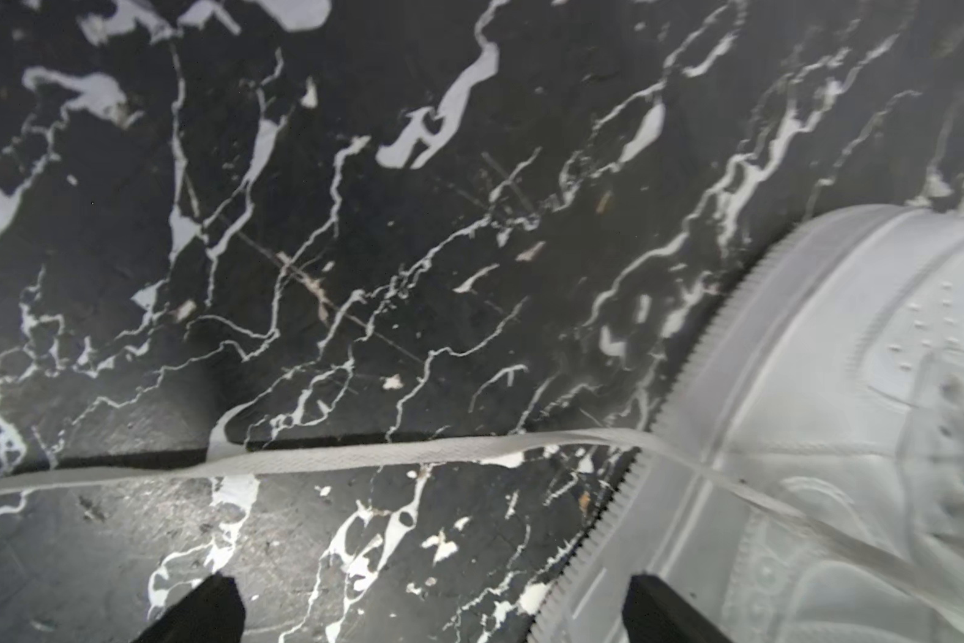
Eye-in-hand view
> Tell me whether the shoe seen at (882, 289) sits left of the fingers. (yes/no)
No
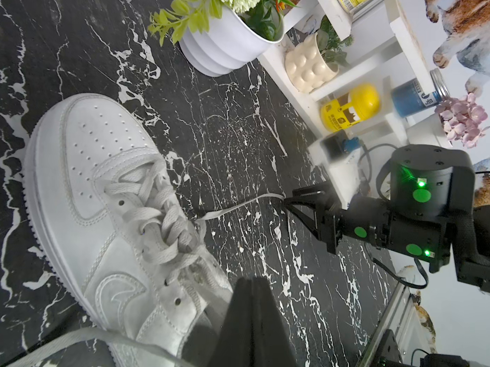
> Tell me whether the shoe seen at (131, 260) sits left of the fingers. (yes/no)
Yes
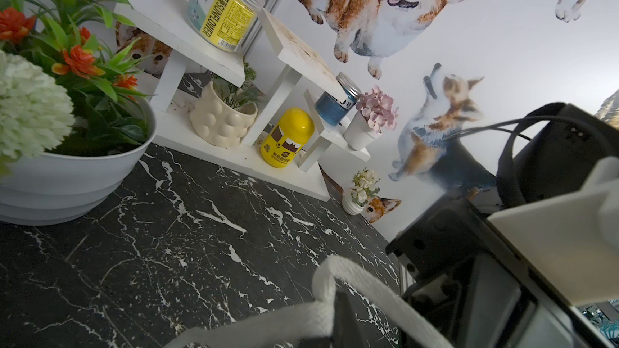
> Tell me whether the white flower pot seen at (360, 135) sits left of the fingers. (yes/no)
No
